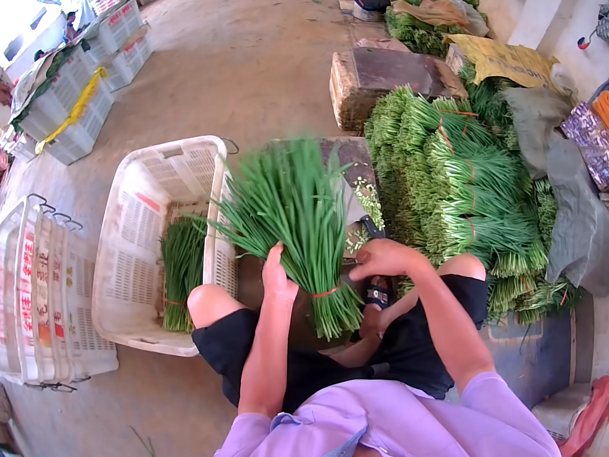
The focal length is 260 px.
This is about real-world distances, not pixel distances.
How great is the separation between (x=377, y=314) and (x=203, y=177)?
81.7cm

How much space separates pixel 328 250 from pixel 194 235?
2.033ft

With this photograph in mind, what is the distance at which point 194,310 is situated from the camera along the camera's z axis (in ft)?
1.617

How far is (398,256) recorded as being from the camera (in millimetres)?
443

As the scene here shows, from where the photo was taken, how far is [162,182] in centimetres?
97.1

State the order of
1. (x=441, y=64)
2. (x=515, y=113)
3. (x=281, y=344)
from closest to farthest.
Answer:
(x=281, y=344) < (x=515, y=113) < (x=441, y=64)

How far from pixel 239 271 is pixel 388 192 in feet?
2.174

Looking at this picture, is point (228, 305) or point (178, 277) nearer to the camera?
point (228, 305)

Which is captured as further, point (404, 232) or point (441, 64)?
point (441, 64)

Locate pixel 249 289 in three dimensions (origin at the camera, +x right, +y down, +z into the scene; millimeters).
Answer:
(-195, 211, 874)

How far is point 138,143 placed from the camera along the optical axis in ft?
4.230

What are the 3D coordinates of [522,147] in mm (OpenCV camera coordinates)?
(842, -320, 695)

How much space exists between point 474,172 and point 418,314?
500 millimetres

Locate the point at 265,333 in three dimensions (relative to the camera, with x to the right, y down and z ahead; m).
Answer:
(-0.078, 0.203, 0.467)

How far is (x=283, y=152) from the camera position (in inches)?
19.13

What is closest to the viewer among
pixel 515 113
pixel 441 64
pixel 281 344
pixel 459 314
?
pixel 459 314

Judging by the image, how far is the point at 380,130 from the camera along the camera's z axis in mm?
905

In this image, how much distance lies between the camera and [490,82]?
806 mm

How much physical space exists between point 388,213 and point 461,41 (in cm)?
97.4

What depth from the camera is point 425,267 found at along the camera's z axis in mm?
416

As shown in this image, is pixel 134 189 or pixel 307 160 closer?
pixel 307 160

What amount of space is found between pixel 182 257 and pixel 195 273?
89 mm

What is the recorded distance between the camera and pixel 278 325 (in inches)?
18.89
